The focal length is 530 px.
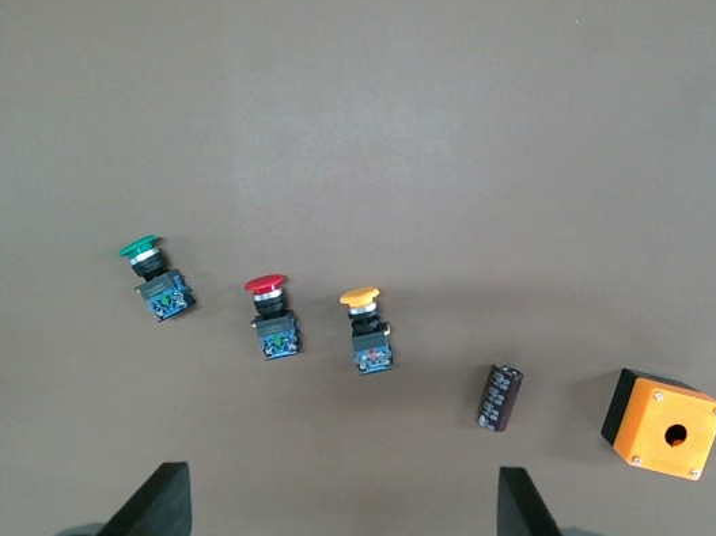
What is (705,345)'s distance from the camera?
0.515 m

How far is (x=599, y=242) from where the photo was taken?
0.508 meters

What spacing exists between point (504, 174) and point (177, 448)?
439mm

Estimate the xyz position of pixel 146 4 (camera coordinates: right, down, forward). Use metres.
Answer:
(-0.196, -0.244, 0.504)

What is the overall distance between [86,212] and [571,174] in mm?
476

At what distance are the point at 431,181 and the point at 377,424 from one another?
0.254 m

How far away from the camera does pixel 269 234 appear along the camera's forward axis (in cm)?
52.4

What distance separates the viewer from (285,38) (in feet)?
1.643

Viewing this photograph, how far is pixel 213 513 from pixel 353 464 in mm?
162

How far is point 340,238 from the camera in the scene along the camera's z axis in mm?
521

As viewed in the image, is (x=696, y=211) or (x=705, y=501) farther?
(x=705, y=501)

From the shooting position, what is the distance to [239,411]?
0.548 metres

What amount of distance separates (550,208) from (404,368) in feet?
0.708

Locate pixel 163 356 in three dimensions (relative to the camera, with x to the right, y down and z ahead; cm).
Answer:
(-19.9, 9.1, 54.5)

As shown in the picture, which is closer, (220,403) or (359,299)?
(359,299)

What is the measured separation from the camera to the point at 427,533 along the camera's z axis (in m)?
0.555

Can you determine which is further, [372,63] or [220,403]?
[220,403]

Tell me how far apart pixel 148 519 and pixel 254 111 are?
0.442 meters

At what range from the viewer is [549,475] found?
1.772ft

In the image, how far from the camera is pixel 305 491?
1.821 ft

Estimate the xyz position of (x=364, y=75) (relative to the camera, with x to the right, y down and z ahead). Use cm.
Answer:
(0.7, -18.1, 50.1)
